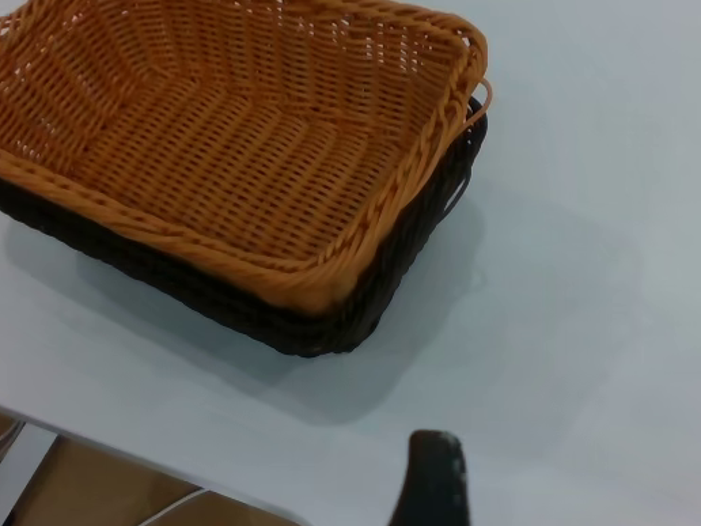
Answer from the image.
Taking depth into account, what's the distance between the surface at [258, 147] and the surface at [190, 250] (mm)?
Around 182 mm
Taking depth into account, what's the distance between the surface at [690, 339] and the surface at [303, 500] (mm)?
Around 256 mm
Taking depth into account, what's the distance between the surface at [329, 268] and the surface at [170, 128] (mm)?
Around 260 mm
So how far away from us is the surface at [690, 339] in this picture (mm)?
Around 515 mm
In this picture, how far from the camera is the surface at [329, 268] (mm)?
Around 385 mm
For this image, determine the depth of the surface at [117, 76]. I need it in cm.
Around 59.8 cm
